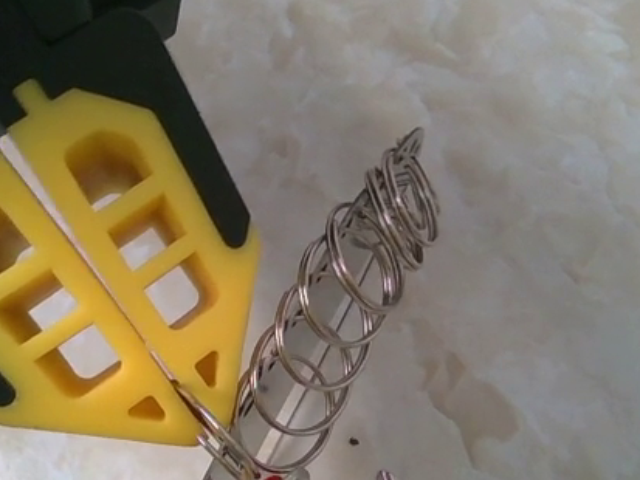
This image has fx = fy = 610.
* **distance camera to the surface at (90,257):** 3.6 inches
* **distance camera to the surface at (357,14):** 13.9 inches
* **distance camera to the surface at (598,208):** 11.6 inches
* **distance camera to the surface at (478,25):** 13.9 inches
